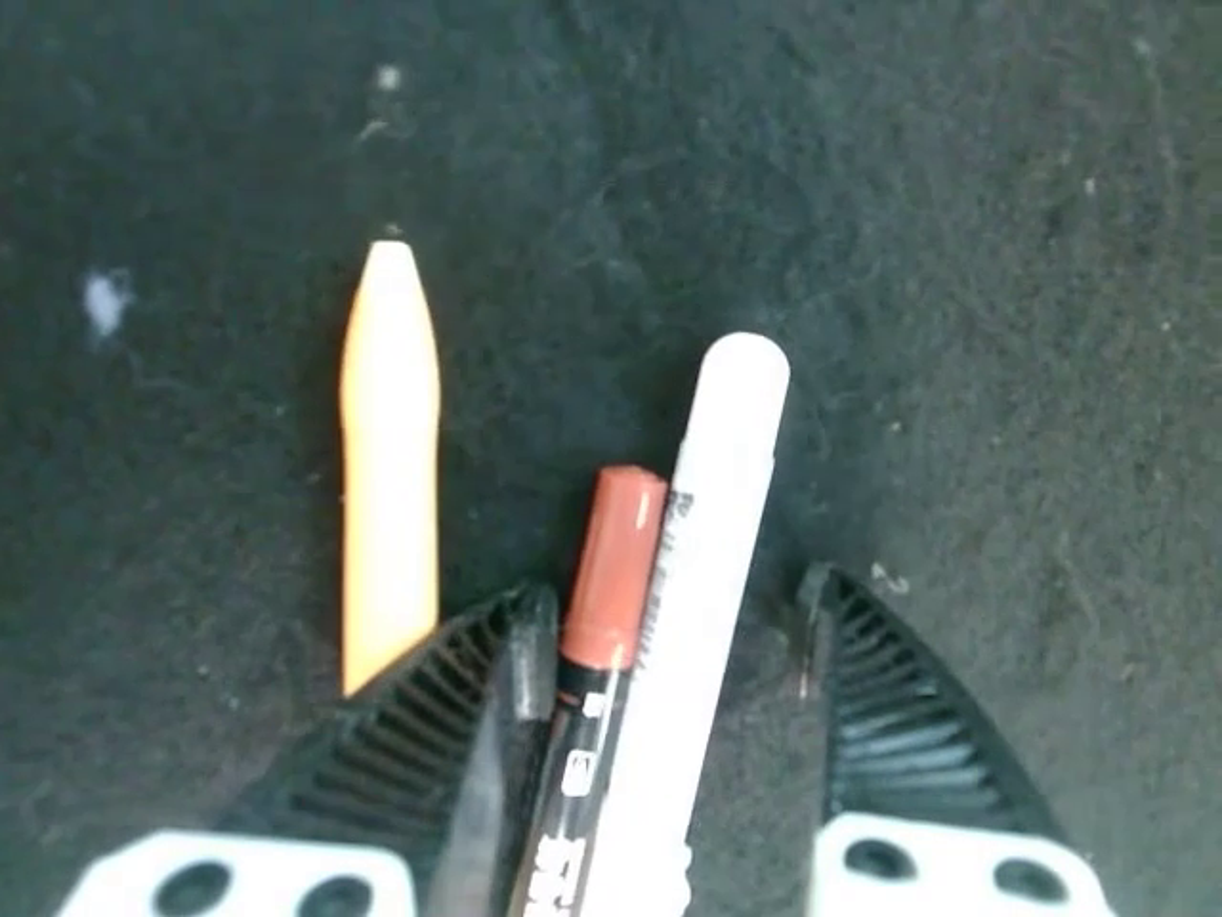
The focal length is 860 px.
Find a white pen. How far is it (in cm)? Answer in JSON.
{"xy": [722, 467], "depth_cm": 12.8}
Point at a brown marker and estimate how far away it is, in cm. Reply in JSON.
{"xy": [600, 635], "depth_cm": 13.0}
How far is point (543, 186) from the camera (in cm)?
12.6
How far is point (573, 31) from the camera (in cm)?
12.3
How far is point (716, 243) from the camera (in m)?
0.133
